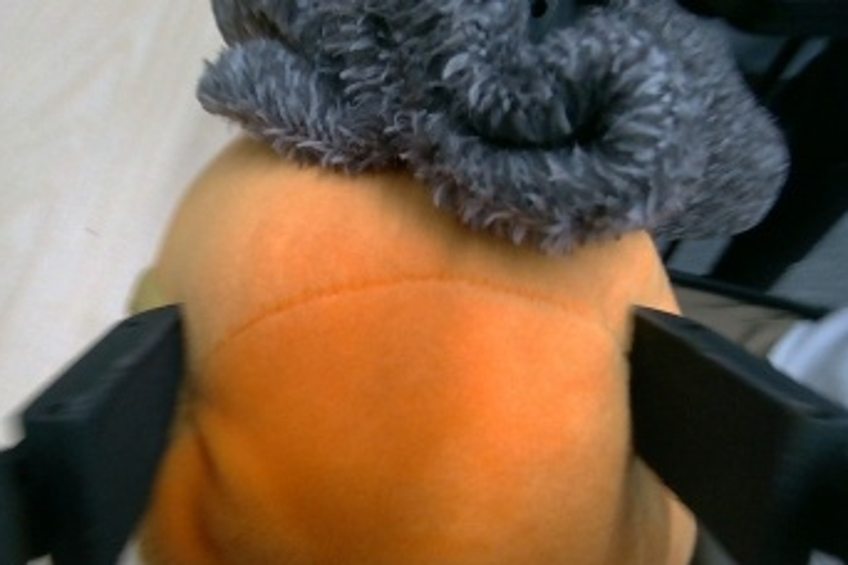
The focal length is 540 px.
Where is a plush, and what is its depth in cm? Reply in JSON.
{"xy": [407, 266], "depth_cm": 8.0}
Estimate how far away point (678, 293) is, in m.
0.340
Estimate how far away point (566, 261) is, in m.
0.085
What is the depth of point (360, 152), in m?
0.084
